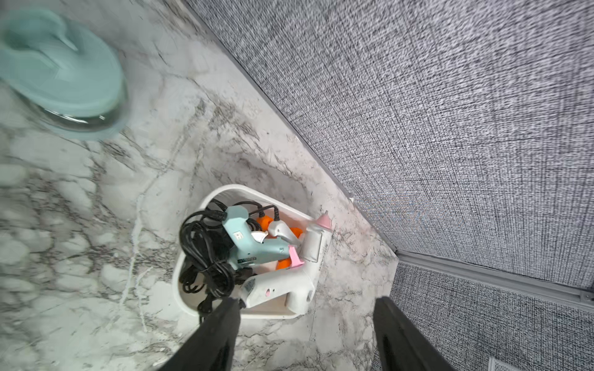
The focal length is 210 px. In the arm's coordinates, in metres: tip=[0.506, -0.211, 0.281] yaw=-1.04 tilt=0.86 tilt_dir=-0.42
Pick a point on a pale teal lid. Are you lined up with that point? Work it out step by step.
Pale teal lid: at (60, 66)
Spot straight below the gripper: (185, 235)
Gap right in the picture ≈ -0.087 m
Gap up in the picture ≈ 0.132 m
Picture right, in the arm's axes = (cos(yaw), sin(yaw)) = (cos(-1.04), sin(-1.04)) = (0.506, -0.862)
Picture up, in the arm's axes = (-sin(yaw), cos(yaw)) = (0.862, 0.506)
Move = gap right × picture right + gap up × picture up = -0.087 × (0.506, -0.862) + 0.132 × (0.862, 0.506) = (0.070, 0.142) m
Goal = tip + move = (0.506, -0.211) + (0.070, 0.142) = (0.576, -0.069) m
Distance to move = √(0.070² + 0.142²) = 0.158 m
Lined up (within 0.02 m)? 0.158 ≥ 0.02, so no
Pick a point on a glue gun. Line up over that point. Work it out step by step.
Glue gun: at (294, 281)
Spot straight below the gripper: (185, 235)
Gap right in the picture ≈ 0.141 m
Gap up in the picture ≈ -0.083 m
Picture right, in the arm's axes = (cos(yaw), sin(yaw)) = (cos(-1.04), sin(-1.04)) = (0.506, -0.862)
Picture up, in the arm's axes = (-sin(yaw), cos(yaw)) = (0.862, 0.506)
Move = gap right × picture right + gap up × picture up = 0.141 × (0.506, -0.862) + (-0.083) × (0.862, 0.506) = (0.000, -0.164) m
Goal = tip + move = (0.506, -0.211) + (0.000, -0.164) = (0.506, -0.375) m
Distance to move = √(0.000² + (-0.164)²) = 0.164 m
Lined up before moving (within 0.02 m)? 0.164 ≥ 0.02, so no
